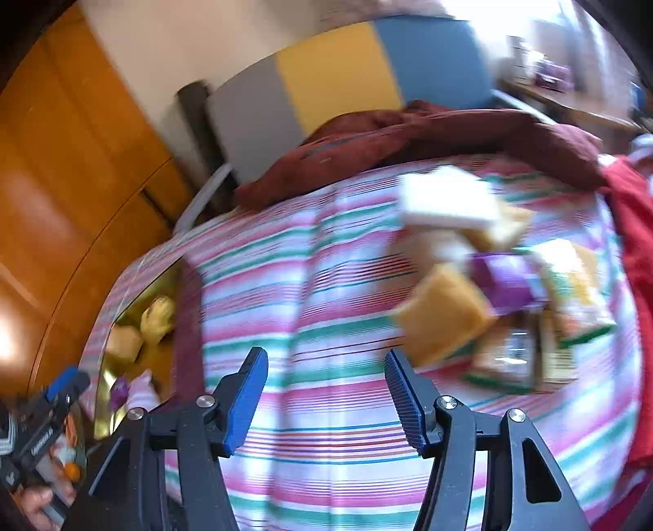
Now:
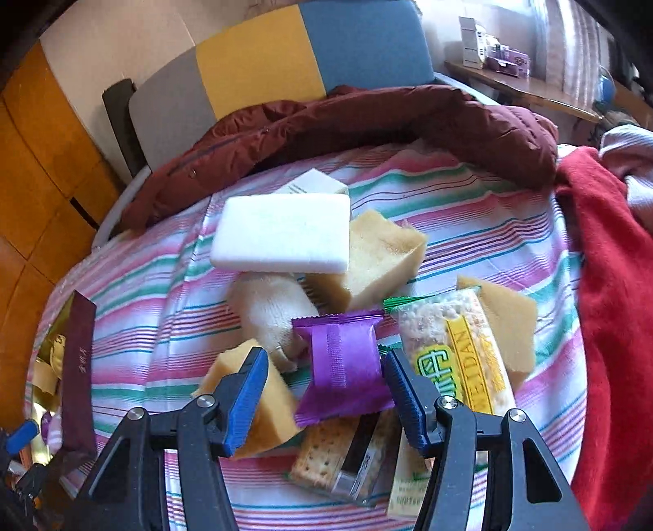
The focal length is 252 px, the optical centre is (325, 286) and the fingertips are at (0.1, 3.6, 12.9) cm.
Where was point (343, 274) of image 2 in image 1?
[490, 230]
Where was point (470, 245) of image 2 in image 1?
[550, 226]
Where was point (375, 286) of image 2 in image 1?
[508, 240]
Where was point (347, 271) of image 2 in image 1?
[493, 228]
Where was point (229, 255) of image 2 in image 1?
[425, 211]
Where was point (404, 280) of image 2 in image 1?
[517, 243]
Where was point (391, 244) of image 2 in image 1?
[512, 216]
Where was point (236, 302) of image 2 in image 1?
[413, 250]
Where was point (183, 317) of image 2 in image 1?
[345, 269]
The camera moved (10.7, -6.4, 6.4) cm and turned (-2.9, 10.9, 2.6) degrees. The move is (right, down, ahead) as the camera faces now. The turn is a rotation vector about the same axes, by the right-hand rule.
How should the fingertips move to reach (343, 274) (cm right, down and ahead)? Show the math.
Match in image 1: (490, 230)
Lens distortion: too large to triangulate
Depth by eye ≈ 16.6 cm
Right of the camera = (x - centre x) * depth / focal length = (343 - 325) * 16.6 / 252 = 1.2 cm
Down from the camera = (y - centre y) * depth / focal length = (274 - 286) * 16.6 / 252 = -0.8 cm
From the fingertips = (right, down, depth) - fingertips = (1.2, -0.8, 16.6) - (0.1, 3.6, 12.9) = (1.1, -4.4, 3.7) cm
Would the fingertips close on that exact spot? no
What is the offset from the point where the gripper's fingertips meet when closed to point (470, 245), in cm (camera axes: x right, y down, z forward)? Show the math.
Match in image 1: (550, 226)
Lens distortion: too large to triangulate
Depth by eye ≈ 19.9 cm
Right of the camera ≈ 13.2 cm
Down from the camera ≈ -3.7 cm
From the fingertips = (right, down, depth) - fingertips = (13.2, -3.7, 19.9) - (0.1, 3.6, 12.9) = (13.1, -7.3, 7.0) cm
Would the fingertips close on that exact spot? no
